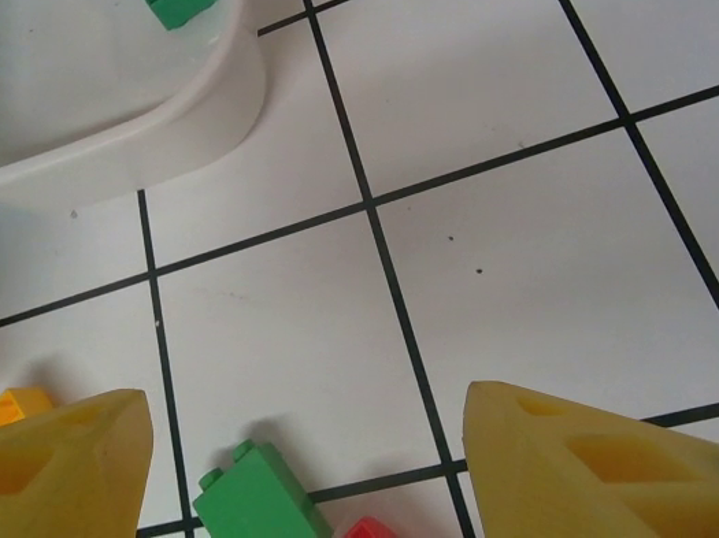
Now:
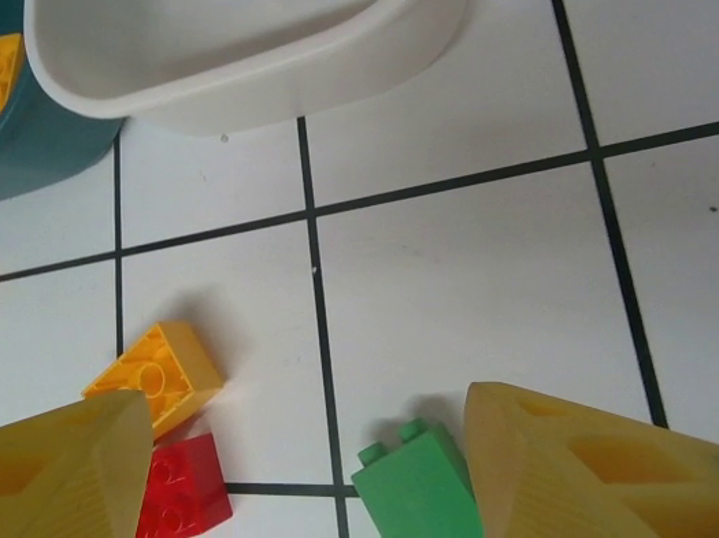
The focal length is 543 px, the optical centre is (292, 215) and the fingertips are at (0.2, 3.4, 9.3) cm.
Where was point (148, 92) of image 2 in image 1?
out of view
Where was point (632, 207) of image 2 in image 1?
[398, 243]
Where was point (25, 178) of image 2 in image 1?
out of view
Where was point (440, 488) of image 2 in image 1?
[266, 497]
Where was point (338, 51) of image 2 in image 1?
[159, 128]
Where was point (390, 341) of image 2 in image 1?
[225, 377]
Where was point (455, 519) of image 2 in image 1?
[280, 522]
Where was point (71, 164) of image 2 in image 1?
out of view
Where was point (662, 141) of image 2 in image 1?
[413, 190]
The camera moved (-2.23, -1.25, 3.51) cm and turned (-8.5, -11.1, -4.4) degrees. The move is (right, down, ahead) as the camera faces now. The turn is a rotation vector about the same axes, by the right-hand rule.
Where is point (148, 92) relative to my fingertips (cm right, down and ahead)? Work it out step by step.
Match in image 1: out of view, so can't triangulate
Depth ~ 16.8 cm
Right of the camera = (x - centre x) * depth / focal length = (148 - 292) * 16.8 / 543 = -4.5 cm
Down from the camera = (y - centre y) * depth / focal length = (92 - 215) * 16.8 / 543 = -3.8 cm
From the fingertips = (right, down, depth) - fingertips = (-4.5, -3.8, 16.8) - (0.2, 3.4, 9.3) = (-4.7, -7.2, 7.5) cm
Between the fingers? no
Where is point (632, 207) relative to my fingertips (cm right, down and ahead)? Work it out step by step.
Match in image 1: (398, 243)
Lens distortion: small
Without the rotation = (398, 243) rotated by (8.5, 11.1, 4.4) degrees = (514, 174)
Disparity in x = 514 - 632 = -118 px
Pixels from centre = 514 - 292 = 222 px
Depth = (focal length * move right - pixels from centre * move ahead) / disparity = (543 * (-2.23) - 222 * 3.51) / (-118) = (-1210.89 - 779.22) / (-118) = -1990.11 / (-118) = 16.9 cm
Right of the camera = (x - centre x) * depth / focal length = (632 - 292) * 16.9 / 543 = 10.6 cm
Down from the camera = (y - centre y) * depth / focal length = (207 - 215) * 16.9 / 543 = -0.2 cm
From the fingertips = (right, down, depth) - fingertips = (10.6, -0.2, 16.9) - (0.2, 3.4, 9.3) = (10.4, -3.6, 7.6) cm
Between the fingers? no
